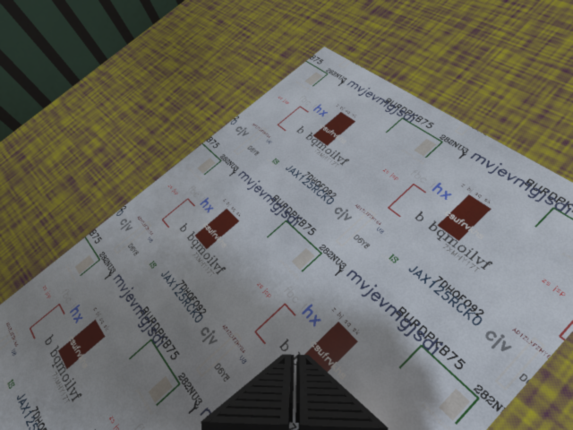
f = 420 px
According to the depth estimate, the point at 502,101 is 23 cm from the camera.
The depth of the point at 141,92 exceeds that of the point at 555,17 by 5 cm.
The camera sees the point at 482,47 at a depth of 25 cm.
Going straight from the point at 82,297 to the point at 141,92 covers 16 cm.
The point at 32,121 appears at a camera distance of 32 cm.
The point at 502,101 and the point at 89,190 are 25 cm apart.
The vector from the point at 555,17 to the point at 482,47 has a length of 5 cm.
